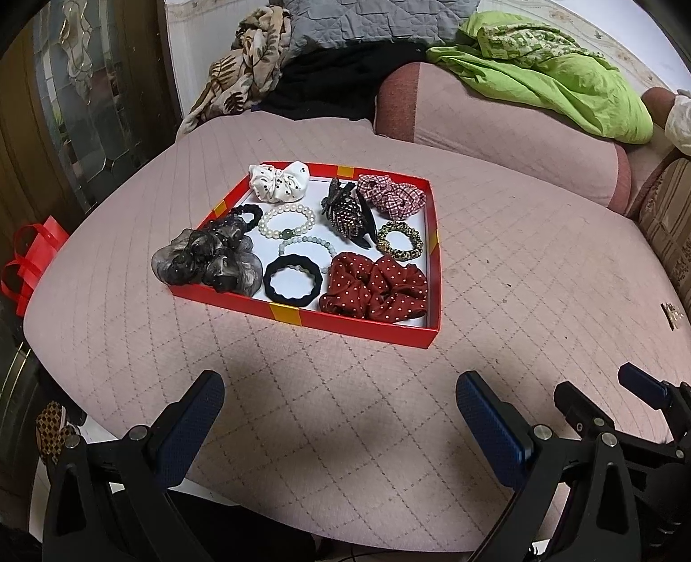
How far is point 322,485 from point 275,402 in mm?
73

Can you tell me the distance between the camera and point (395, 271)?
24.5 cm

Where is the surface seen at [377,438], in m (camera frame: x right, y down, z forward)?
(0.024, 0.114, 0.177)

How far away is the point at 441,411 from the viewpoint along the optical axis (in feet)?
0.62

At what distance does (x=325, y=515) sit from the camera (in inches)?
5.53

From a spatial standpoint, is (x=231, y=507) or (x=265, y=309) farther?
(x=265, y=309)

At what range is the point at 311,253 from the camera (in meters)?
0.29

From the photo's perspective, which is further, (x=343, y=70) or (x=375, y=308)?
(x=343, y=70)

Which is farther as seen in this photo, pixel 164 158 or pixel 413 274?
pixel 164 158

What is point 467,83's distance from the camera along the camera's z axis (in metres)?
0.50

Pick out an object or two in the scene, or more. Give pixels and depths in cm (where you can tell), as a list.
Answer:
- grey sheer scrunchie [204,258]: 21.3 cm
- red dotted scrunchie [375,287]: 24.2 cm
- pearl bracelet [286,221]
- black hair tie [293,280]
- shallow red box [343,327]: 22.5 cm
- red bag [29,262]

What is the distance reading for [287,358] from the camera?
8.53 inches

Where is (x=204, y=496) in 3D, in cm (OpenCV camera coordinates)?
(-10.6, 16.0, 13.9)

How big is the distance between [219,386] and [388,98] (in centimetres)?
70.5

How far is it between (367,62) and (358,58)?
36mm

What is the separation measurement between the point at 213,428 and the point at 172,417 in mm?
137

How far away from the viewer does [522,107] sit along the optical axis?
1.569 ft

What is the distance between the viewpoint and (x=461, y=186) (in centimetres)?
43.8
